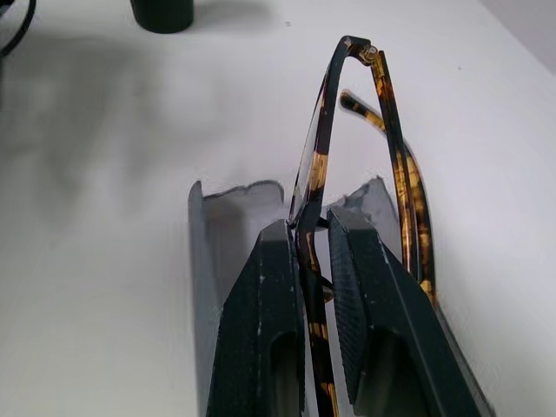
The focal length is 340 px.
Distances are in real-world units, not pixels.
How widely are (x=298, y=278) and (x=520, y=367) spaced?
176mm

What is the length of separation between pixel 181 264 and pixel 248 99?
0.528 feet

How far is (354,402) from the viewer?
70mm

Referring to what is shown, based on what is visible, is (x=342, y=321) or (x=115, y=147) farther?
(x=115, y=147)

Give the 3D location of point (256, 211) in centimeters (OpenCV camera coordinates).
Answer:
(-1.0, 0.2, 21.9)

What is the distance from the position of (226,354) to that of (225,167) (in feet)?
0.627

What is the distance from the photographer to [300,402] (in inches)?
2.52

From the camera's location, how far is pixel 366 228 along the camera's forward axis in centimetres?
7.8

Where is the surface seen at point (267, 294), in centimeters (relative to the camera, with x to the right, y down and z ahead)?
(-0.1, 1.7, 6.6)

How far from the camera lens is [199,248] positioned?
0.655 ft

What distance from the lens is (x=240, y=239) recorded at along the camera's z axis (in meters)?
0.205

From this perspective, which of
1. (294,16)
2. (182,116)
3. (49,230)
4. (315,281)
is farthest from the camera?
(294,16)

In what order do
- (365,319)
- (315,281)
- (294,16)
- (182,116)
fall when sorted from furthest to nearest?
(294,16), (182,116), (315,281), (365,319)

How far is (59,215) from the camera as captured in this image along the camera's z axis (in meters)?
0.206

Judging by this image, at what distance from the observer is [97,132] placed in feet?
0.821

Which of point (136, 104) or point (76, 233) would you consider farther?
point (136, 104)

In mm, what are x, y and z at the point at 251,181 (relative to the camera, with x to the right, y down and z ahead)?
(-15, -19, 234)

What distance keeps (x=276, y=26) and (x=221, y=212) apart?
0.843ft

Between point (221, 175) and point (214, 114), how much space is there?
0.220ft

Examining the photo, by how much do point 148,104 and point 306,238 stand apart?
0.768 ft

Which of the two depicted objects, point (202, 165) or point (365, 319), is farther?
point (202, 165)

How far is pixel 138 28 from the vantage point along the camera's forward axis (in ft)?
1.126

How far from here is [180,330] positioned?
17.1cm
